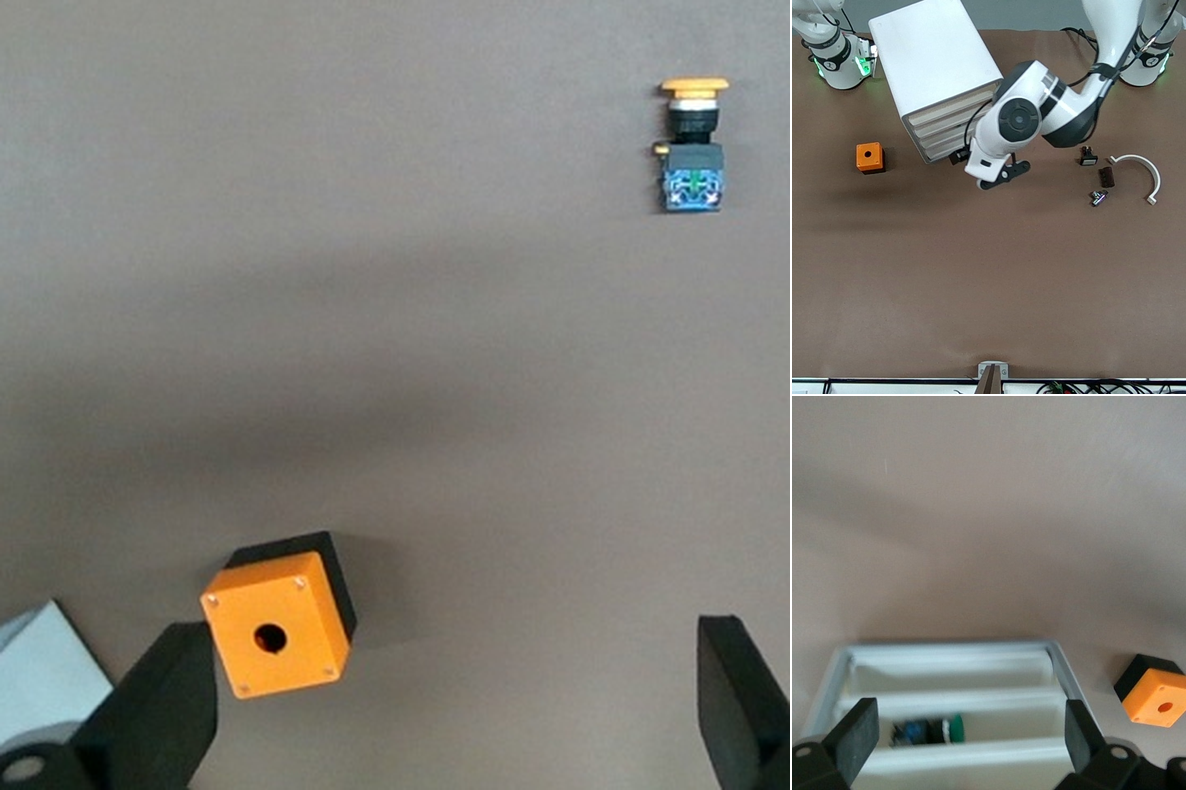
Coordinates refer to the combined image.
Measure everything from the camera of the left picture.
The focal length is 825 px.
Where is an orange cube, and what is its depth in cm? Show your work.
Position in the image: (276, 621)
Edge pixels: (259, 561), (294, 687)
Apparent span = √((294 − 259)² + (687 − 561)²) = 131 px
Physical span ≈ 8.5 cm
Depth = focal length × physical span / apparent span = 825 × 8.5 / 131 = 53.5 cm
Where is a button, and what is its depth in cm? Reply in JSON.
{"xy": [691, 150], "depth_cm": 48.8}
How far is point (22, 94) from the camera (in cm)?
51.6
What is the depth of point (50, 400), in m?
0.561
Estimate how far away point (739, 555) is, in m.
0.573
